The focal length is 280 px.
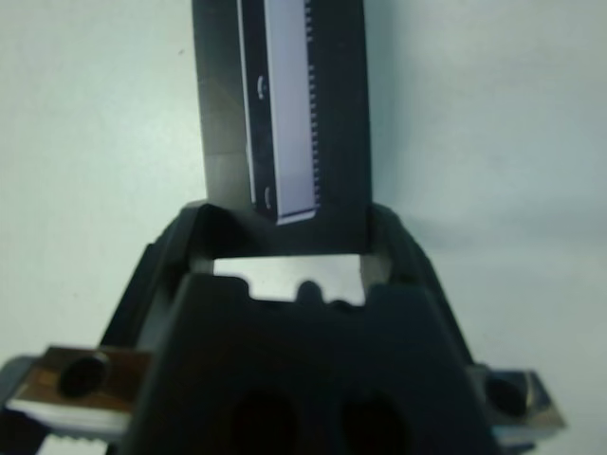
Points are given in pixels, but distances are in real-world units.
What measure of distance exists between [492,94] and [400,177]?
51mm

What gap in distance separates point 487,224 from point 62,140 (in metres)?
0.242

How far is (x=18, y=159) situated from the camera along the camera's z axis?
0.181m

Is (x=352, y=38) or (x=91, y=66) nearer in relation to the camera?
(x=352, y=38)

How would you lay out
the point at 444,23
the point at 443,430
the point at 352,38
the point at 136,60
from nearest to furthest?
the point at 443,430 → the point at 352,38 → the point at 444,23 → the point at 136,60

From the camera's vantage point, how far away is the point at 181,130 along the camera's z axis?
0.505ft

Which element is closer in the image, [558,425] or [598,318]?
[558,425]

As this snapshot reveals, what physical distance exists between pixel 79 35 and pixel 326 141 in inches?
6.64

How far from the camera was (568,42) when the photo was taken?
110 millimetres

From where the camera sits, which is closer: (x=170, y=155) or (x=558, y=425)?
(x=558, y=425)

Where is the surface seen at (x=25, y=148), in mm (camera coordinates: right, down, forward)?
(-172, -53, 178)

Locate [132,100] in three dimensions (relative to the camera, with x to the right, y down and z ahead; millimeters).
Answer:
(-89, -73, 157)

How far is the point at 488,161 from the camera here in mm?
125

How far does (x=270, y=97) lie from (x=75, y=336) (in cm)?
21.2

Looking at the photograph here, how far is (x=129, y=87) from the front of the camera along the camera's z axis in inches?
6.15

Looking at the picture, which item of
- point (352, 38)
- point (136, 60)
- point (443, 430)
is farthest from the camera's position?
point (136, 60)

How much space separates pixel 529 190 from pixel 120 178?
0.213 m

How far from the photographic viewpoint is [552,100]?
115 mm

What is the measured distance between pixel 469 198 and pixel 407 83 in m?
0.060

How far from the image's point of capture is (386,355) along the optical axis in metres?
0.047

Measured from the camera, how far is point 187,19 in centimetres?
14.2

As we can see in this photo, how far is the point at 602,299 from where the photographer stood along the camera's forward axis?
12.3 cm

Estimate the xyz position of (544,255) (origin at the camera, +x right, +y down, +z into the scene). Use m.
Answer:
(0.117, 0.012, 0.126)
